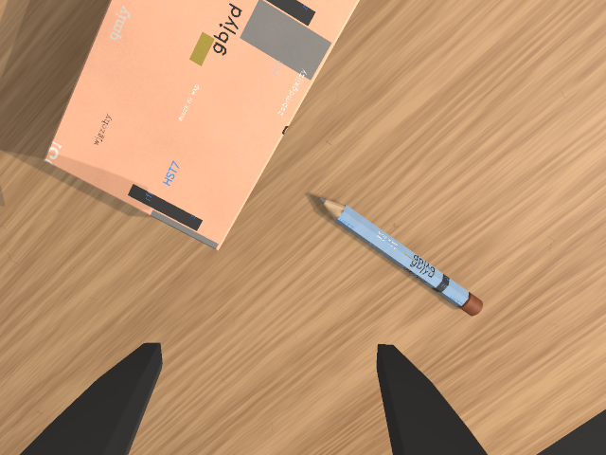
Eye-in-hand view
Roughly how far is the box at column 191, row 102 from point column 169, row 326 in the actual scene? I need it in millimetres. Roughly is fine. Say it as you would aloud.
One hundred twenty-six millimetres

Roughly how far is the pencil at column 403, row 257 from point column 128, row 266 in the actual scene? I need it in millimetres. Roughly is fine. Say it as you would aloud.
One hundred thirty-five millimetres

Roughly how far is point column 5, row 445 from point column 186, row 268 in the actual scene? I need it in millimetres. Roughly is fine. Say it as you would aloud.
One hundred fifty-seven millimetres

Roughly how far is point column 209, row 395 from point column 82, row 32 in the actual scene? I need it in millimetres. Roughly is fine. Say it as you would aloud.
One hundred ninety-one millimetres

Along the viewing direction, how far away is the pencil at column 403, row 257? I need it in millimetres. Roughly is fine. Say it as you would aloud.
Two hundred fifty-six millimetres

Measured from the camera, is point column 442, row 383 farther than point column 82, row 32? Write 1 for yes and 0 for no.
1

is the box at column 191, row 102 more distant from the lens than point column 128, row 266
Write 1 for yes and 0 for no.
0

